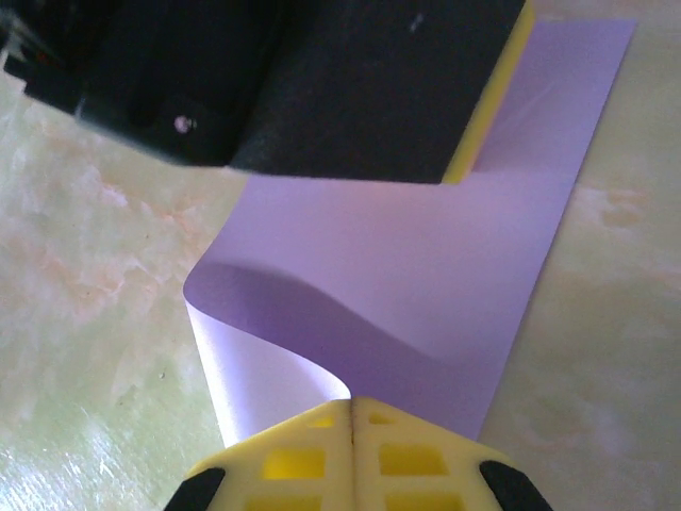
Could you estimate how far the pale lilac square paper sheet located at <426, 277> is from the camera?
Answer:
11.4 centimetres from the camera.
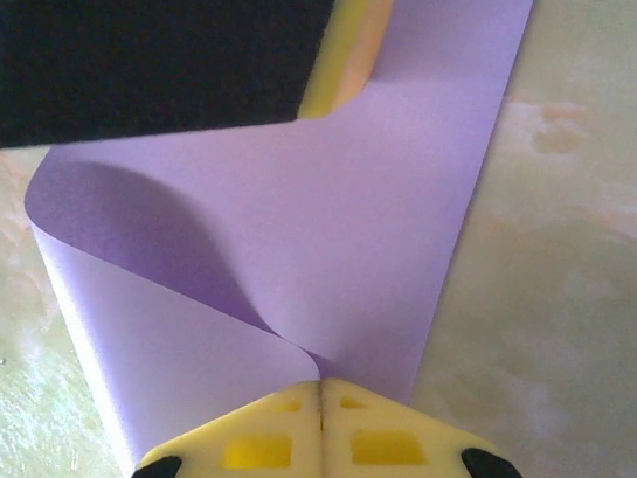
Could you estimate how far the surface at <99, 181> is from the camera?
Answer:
11.5 centimetres from the camera.
